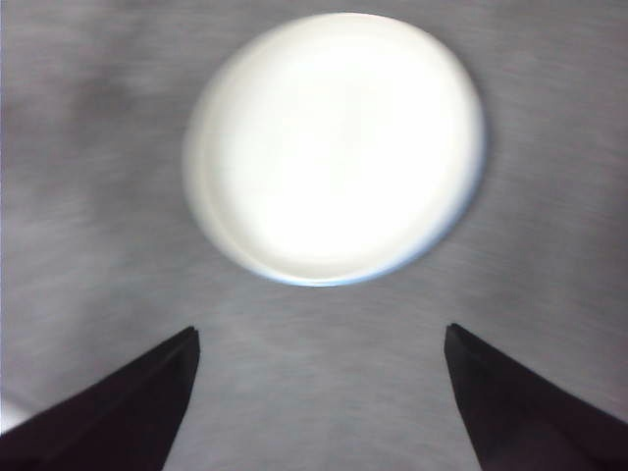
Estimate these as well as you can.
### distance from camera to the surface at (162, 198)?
It's 375 millimeters away.

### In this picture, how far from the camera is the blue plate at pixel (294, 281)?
About 309 millimeters.

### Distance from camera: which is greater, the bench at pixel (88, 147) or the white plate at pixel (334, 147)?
The bench is further.

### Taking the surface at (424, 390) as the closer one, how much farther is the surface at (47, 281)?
My estimate is 100 millimeters.

